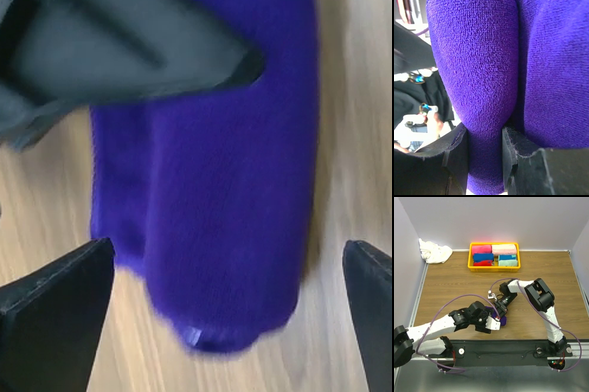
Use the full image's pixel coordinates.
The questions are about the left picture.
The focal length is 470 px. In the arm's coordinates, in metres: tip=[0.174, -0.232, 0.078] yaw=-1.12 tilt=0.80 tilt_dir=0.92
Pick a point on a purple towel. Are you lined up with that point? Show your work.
Purple towel: pixel (219, 142)
Spot straight below the gripper: (265, 225)
Error right in the picture ≈ -0.016 m
Error up in the picture ≈ 0.032 m
Picture right, in the arm's axes = (cos(yaw), sin(yaw)) = (cos(-1.12), sin(-1.12)) = (0.436, -0.900)
Picture up, in the arm's axes = (-sin(yaw), cos(yaw)) = (0.900, 0.436)
Move = error right × picture right + error up × picture up = -0.016 × (0.436, -0.900) + 0.032 × (0.900, 0.436) = (0.022, 0.028) m
Target = tip + move = (0.174, -0.232) + (0.022, 0.028) = (0.196, -0.204) m
Length of the move = √(0.022² + 0.028²) = 0.036 m
Lined up (within 0.02 m)? 0.036 ≥ 0.02, so no
